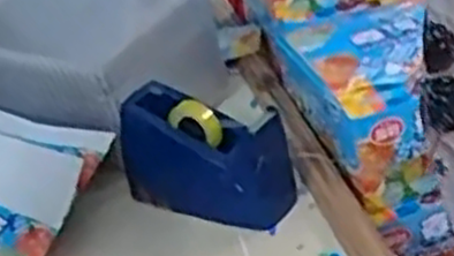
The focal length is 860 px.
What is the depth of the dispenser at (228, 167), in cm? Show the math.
Endpoints: (119, 138), (297, 185)
Actual span: about 14.4 cm
Apparent span = sqrt((297 - 119)^2 + (185 - 138)^2) = 184 px
Distance from the camera = focal length * actual span / apparent span = 860 * 14.4 / 184 = 67.3 cm
